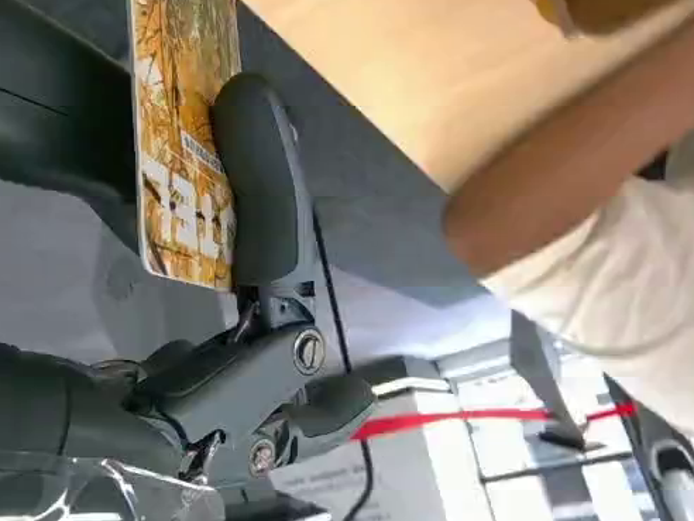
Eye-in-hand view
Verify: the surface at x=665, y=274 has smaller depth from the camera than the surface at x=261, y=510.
yes
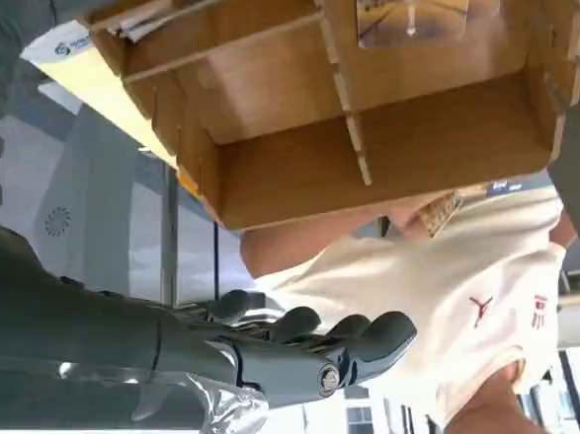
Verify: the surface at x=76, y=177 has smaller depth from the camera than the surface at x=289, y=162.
no
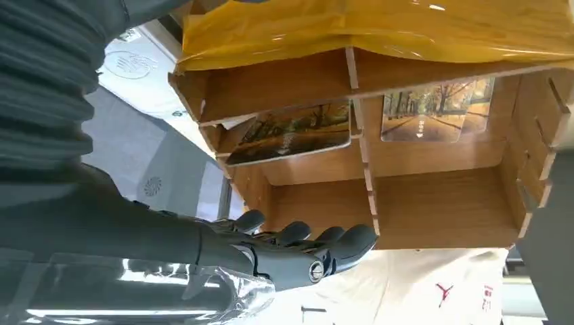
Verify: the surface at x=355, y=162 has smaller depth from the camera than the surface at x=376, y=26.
no
